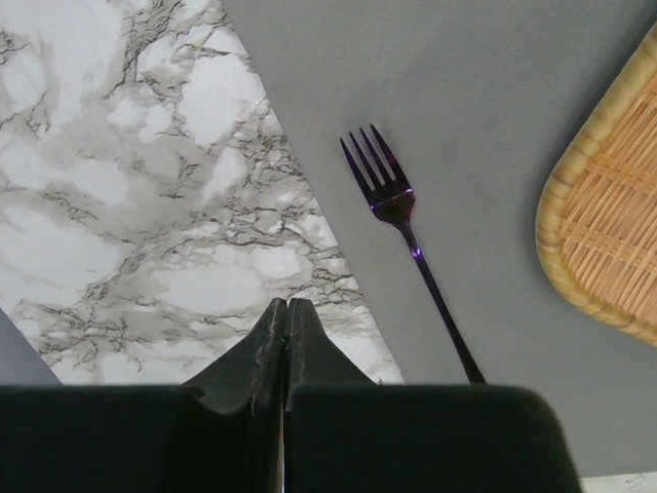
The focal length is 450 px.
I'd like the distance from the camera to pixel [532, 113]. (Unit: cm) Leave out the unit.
21.0

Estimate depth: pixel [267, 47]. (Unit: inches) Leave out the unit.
8.8

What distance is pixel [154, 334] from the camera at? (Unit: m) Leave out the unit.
0.333

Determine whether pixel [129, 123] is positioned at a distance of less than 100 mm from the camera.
No.

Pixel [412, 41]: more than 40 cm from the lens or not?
No.

